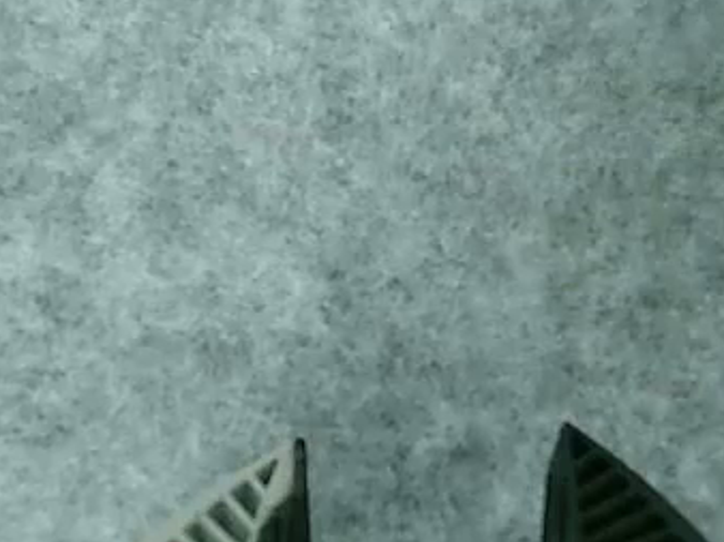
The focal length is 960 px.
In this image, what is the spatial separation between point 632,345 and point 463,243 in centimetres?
3.0

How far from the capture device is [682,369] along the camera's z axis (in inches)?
5.66

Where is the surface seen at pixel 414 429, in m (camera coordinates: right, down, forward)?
(0.007, 0.023, 0.137)

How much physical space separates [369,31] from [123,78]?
3.4 centimetres

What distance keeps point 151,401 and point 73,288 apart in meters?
0.018

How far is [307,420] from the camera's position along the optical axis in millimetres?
134

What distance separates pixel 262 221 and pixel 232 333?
0.016 metres

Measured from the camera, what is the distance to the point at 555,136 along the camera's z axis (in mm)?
142

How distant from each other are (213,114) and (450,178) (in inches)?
1.35

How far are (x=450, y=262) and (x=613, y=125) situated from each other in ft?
0.105

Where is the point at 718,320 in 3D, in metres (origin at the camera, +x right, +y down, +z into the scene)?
(0.054, 0.007, 0.145)

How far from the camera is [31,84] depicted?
134 millimetres

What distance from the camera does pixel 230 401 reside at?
0.133m

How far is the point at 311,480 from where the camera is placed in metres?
0.133

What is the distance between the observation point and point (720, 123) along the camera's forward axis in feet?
0.479

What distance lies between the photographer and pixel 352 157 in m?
0.137

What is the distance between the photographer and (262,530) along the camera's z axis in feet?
0.339

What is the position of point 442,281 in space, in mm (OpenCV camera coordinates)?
(12, 2, 138)
